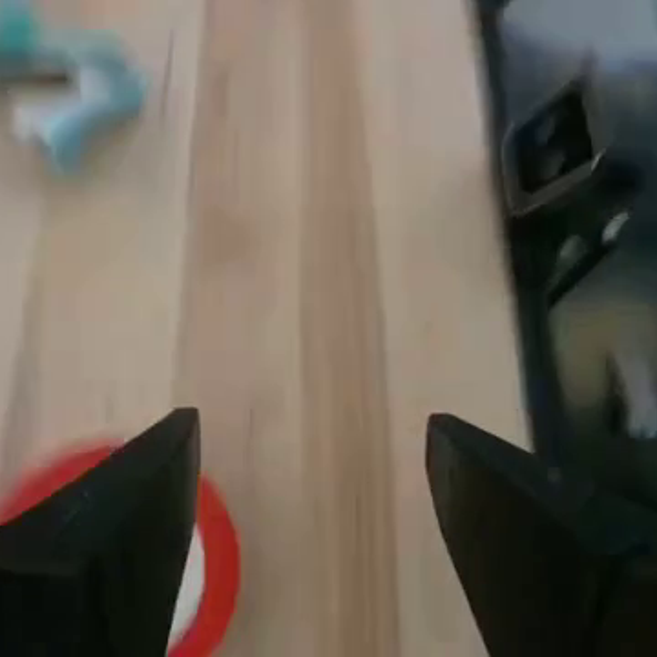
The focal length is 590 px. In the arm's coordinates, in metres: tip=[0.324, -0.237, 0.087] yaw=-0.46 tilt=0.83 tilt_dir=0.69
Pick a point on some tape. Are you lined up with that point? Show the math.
Tape: at (210, 559)
Where the gripper would land if it went straight down: (185, 492)
Offset right in the picture ≈ -0.001 m
Offset up in the picture ≈ -0.019 m
Picture right, in the arm's axes = (cos(yaw), sin(yaw)) = (cos(-0.46), sin(-0.46)) = (0.896, -0.444)
Picture up, in the arm's axes = (-sin(yaw), cos(yaw)) = (0.444, 0.896)
Move = offset right · picture right + offset up · picture up = -0.001 · (0.896, -0.444) + (-0.019) · (0.444, 0.896) = (-0.009, -0.017) m
Target = tip + move = (0.324, -0.237) + (-0.009, -0.017) = (0.315, -0.254) m
Length of the move = √((-0.009)² + (-0.017)²) = 0.019 m
Lined up (within 0.02 m)? 0.019 < 0.02, so yes
